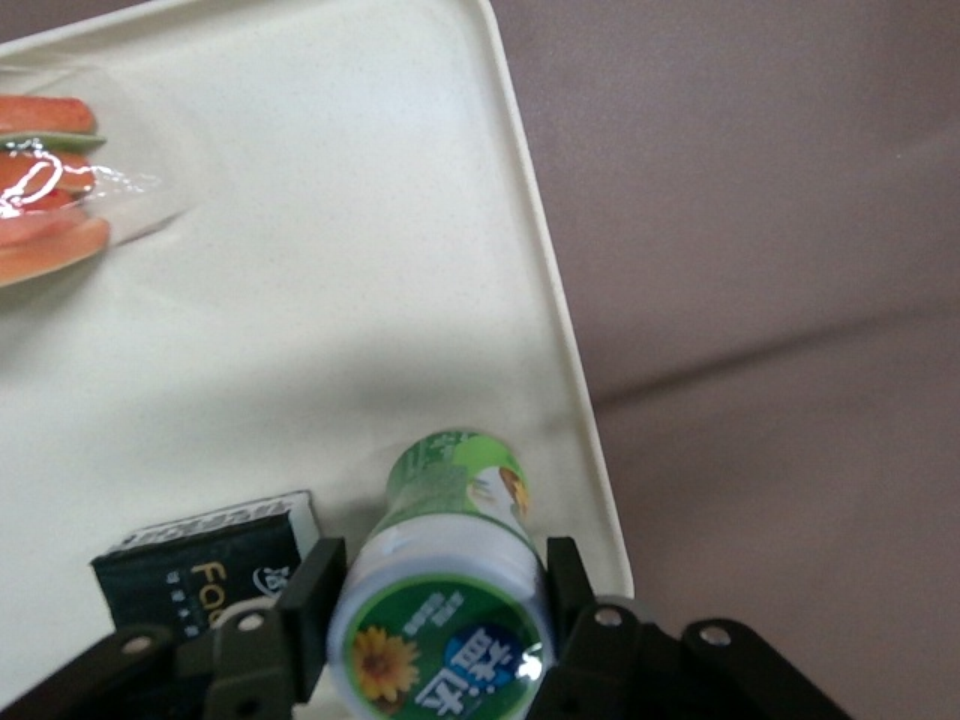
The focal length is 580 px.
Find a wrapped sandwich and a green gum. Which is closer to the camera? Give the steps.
Wrapped sandwich: at (53, 188), depth ≈ 18.3 cm
Green gum: at (444, 578), depth ≈ 12.8 cm
Compare the depths: 12.8 < 18.3
Closer to the camera: green gum
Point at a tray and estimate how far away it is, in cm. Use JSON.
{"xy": [300, 270], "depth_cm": 20.8}
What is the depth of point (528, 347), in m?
0.213
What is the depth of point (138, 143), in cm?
19.9
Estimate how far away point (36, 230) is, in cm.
17.6
